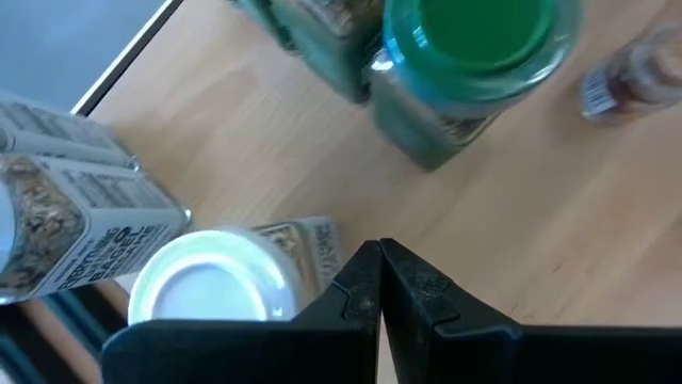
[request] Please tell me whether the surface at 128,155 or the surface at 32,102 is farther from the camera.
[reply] The surface at 128,155 sits farther back.
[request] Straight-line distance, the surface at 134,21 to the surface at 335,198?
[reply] Roughly 18.0 cm.
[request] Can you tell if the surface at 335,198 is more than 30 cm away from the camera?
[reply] No.
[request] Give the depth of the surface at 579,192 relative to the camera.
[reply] It's 21.6 cm away.
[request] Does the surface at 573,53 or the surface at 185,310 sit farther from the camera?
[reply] I'd go with the surface at 573,53.
